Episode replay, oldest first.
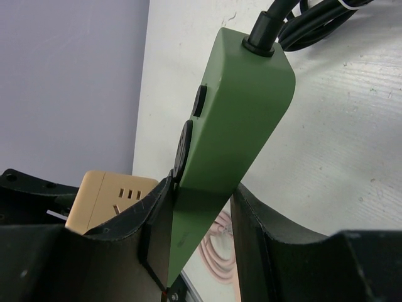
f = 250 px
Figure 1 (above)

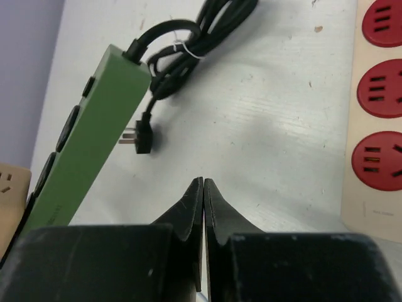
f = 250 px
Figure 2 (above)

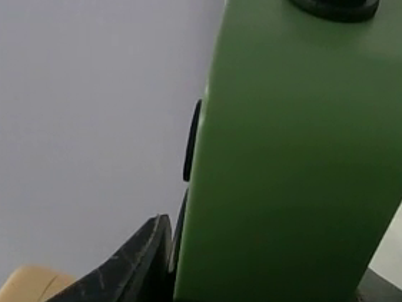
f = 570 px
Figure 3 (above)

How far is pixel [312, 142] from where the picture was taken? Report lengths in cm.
8 centimetres
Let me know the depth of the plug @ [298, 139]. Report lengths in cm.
8 centimetres
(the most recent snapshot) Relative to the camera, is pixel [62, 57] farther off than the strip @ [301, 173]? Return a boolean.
true
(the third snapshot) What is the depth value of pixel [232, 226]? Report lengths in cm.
9 centimetres
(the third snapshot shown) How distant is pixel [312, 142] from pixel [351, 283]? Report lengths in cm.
3 centimetres
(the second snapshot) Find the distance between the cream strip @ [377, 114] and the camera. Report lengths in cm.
15 centimetres
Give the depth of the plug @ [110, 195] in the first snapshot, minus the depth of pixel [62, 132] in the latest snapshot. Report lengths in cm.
-45 centimetres
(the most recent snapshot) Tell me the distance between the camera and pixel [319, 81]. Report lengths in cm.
8 centimetres
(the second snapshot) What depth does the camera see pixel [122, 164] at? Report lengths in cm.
36 centimetres
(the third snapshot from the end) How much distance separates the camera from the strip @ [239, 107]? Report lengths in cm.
9 centimetres
